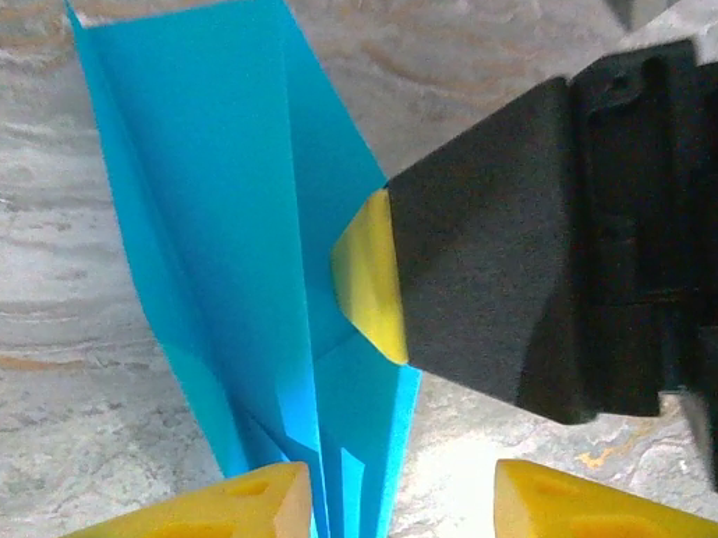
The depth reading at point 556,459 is 18.6 centimetres.
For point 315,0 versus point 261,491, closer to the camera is point 261,491.
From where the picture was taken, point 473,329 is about 9.8 centimetres away.
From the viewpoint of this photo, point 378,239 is 10.7 centimetres away.
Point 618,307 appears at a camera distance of 8.9 centimetres.
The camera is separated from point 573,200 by 8.7 centimetres.
